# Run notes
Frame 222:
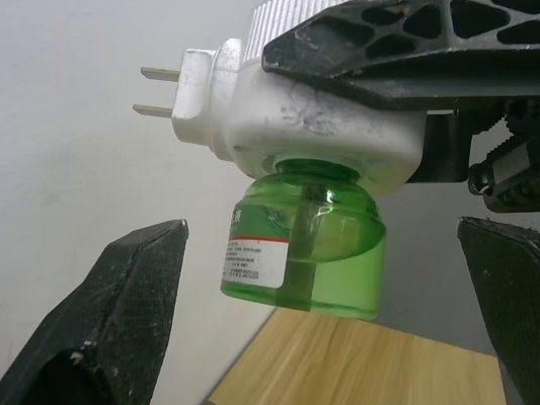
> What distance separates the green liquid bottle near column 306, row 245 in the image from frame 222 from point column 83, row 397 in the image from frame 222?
~52 mm
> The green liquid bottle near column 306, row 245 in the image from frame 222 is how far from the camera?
93 mm.
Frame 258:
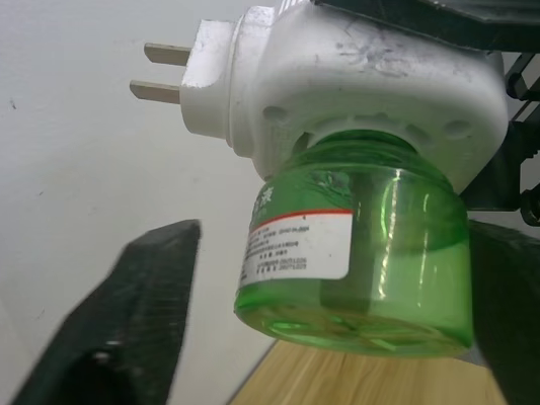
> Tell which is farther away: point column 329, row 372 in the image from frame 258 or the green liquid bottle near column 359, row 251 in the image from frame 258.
That's point column 329, row 372 in the image from frame 258.
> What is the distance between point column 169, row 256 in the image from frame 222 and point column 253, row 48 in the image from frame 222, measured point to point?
It's about 52 mm.
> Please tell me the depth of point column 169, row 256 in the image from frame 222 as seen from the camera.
89 mm, roughly.
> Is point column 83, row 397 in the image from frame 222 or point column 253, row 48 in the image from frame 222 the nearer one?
That's point column 83, row 397 in the image from frame 222.
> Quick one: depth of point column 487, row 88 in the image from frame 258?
Around 69 mm.
